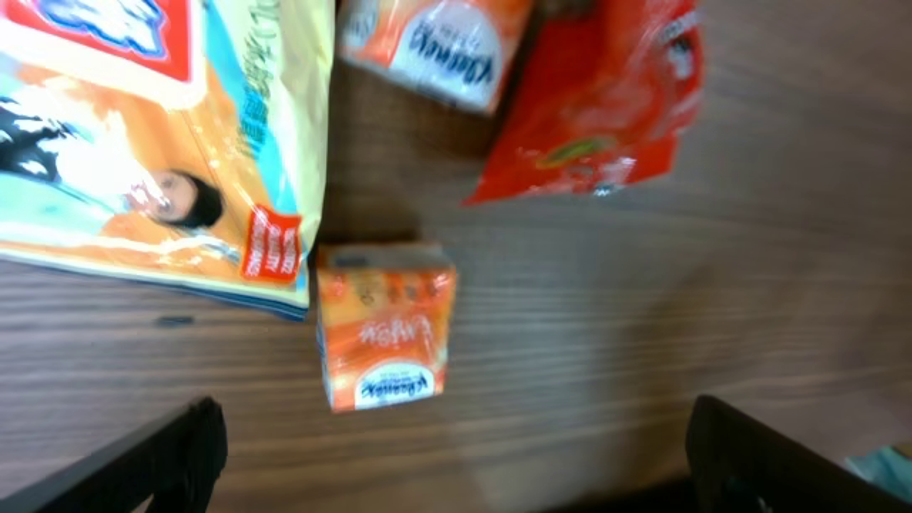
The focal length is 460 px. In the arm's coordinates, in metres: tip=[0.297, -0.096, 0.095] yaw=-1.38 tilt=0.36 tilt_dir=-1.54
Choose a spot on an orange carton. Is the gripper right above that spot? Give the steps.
Orange carton: at (388, 284)
Going straight down, the gripper lands at: (357, 212)
Gap right in the image ~ 0.005 m
Gap up in the image ~ -0.018 m
Image right, in the arm's axes = (cos(yaw), sin(yaw)) = (cos(-1.38), sin(-1.38)) = (0.190, -0.982)
Image up, in the arm's axes = (-sin(yaw), cos(yaw)) = (0.982, 0.190)
Move = gap right * image right + gap up * image up = 0.005 * (0.190, -0.982) + (-0.018) * (0.982, 0.190) = (-0.017, -0.008) m
Goal = tip + move = (0.297, -0.096) + (-0.017, -0.008) = (0.280, -0.104) m
Length of the move = sqrt((-0.017)**2 + (-0.008)**2) = 0.019 m
Lined up (within 0.02 m)? 0.019 < 0.02, so yes
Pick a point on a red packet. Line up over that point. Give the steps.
Red packet: at (606, 101)
Going straight down, the gripper lands at: (357, 212)
Gap right in the image ~ 0.077 m
Gap up in the image ~ 0.047 m
Image right, in the arm's axes = (cos(yaw), sin(yaw)) = (cos(-1.38), sin(-1.38)) = (0.190, -0.982)
Image up, in the arm's axes = (-sin(yaw), cos(yaw)) = (0.982, 0.190)
Move = gap right * image right + gap up * image up = 0.077 * (0.190, -0.982) + 0.047 * (0.982, 0.190) = (0.061, -0.067) m
Goal = tip + move = (0.297, -0.096) + (0.061, -0.067) = (0.358, -0.163) m
Length of the move = sqrt(0.061**2 + (-0.067)**2) = 0.091 m
Lined up already (within 0.02 m)? 0.091 >= 0.02, so no
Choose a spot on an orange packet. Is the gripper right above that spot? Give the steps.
Orange packet: at (438, 44)
Going straight down, the gripper lands at: (357, 212)
Gap right in the image ~ 0.024 m
Gap up in the image ~ 0.065 m
Image right, in the arm's axes = (cos(yaw), sin(yaw)) = (cos(-1.38), sin(-1.38)) = (0.190, -0.982)
Image up, in the arm's axes = (-sin(yaw), cos(yaw)) = (0.982, 0.190)
Move = gap right * image right + gap up * image up = 0.024 * (0.190, -0.982) + 0.065 * (0.982, 0.190) = (0.068, -0.011) m
Goal = tip + move = (0.297, -0.096) + (0.068, -0.011) = (0.365, -0.107) m
Length of the move = sqrt(0.068**2 + (-0.011)**2) = 0.069 m
Lined up (within 0.02 m)? 0.069 >= 0.02, so no
